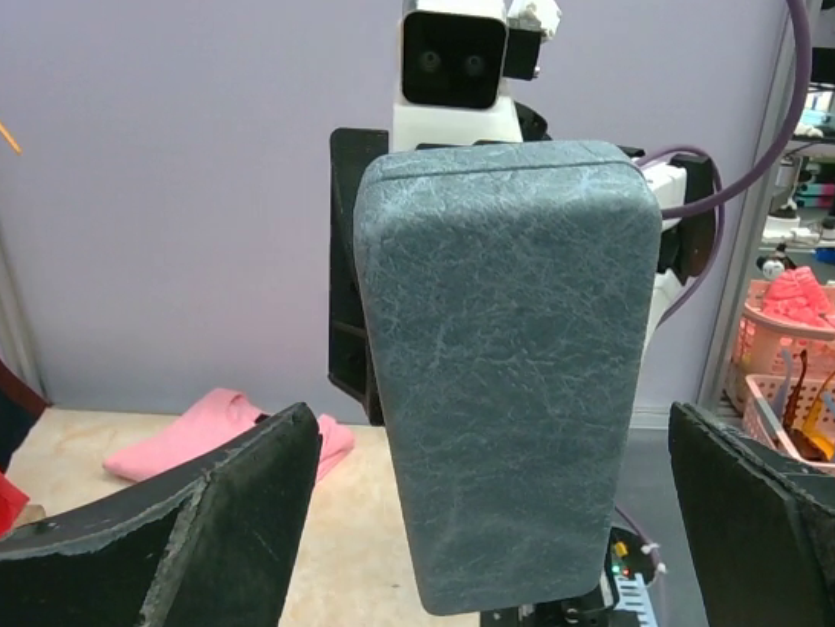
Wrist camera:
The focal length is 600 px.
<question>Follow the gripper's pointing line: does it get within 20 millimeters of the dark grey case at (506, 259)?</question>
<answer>No.</answer>
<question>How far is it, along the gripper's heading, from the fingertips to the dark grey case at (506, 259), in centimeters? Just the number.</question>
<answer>1.2</answer>
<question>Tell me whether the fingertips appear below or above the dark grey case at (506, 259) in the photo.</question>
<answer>Below.</answer>
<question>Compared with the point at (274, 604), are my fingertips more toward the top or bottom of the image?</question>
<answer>Top.</answer>
